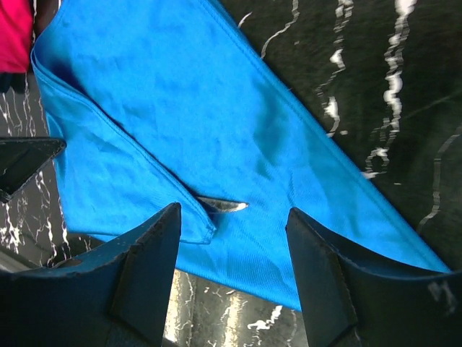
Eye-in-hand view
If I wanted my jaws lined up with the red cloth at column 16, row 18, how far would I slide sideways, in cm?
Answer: 23.7 left
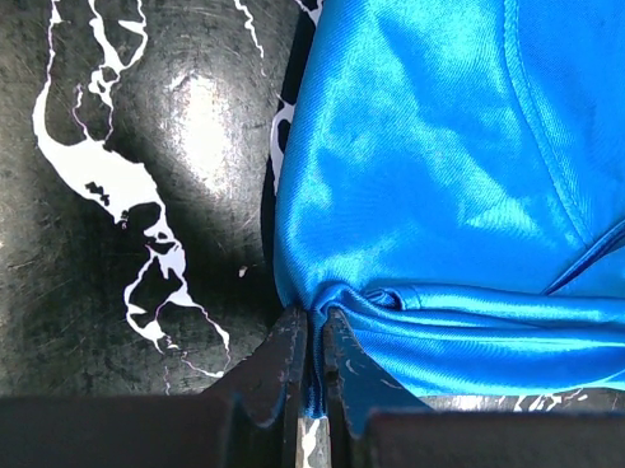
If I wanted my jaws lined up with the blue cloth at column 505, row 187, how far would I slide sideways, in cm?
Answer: 6.2 right
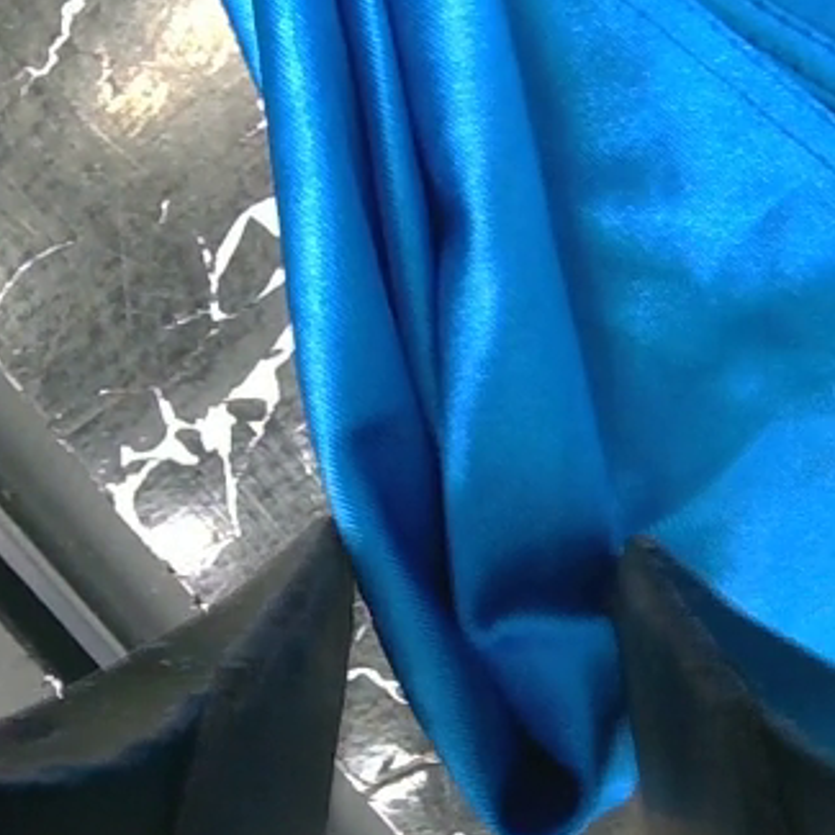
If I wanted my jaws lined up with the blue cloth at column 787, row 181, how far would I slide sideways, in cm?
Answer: 4.6 right
